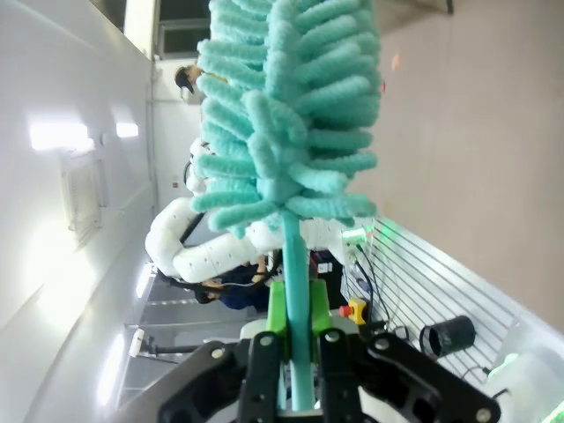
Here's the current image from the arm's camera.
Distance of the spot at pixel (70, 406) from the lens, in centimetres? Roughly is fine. The spot at pixel (70, 406) sits about 187 centimetres away.
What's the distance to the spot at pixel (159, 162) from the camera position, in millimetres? I'd estimate 5956 millimetres.
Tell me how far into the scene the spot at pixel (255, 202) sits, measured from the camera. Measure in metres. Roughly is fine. 0.12 metres.
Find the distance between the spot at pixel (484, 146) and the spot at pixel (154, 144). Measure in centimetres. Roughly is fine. ~628 centimetres
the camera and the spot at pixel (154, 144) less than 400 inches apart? yes
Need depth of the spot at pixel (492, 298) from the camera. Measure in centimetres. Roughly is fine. Roughly 51 centimetres from the viewpoint.
